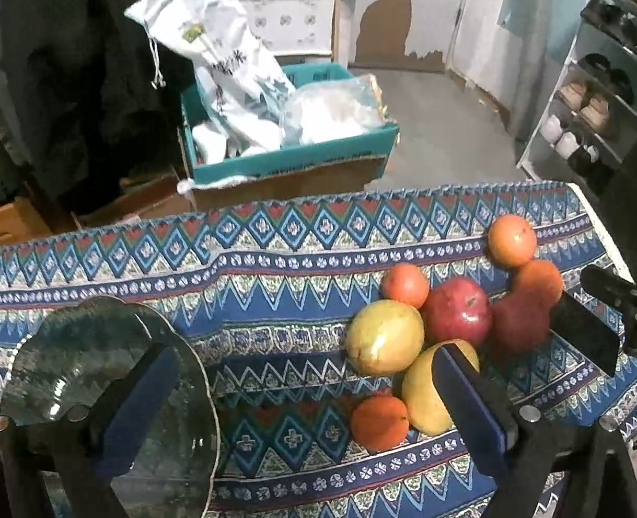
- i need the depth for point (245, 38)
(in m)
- 0.477 m
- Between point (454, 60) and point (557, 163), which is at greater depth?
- point (454, 60)
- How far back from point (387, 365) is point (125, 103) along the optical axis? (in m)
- 0.223 m
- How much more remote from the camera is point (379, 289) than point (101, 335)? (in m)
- 0.076 m
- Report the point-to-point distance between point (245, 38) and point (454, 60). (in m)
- 1.562 m
